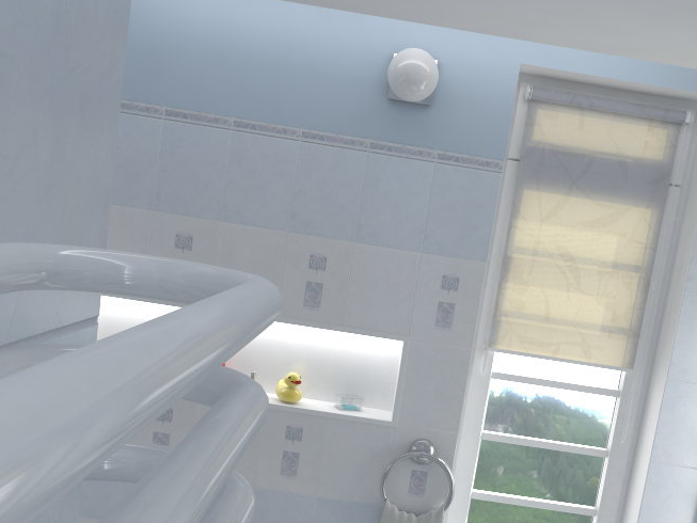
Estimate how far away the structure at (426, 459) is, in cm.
368.6
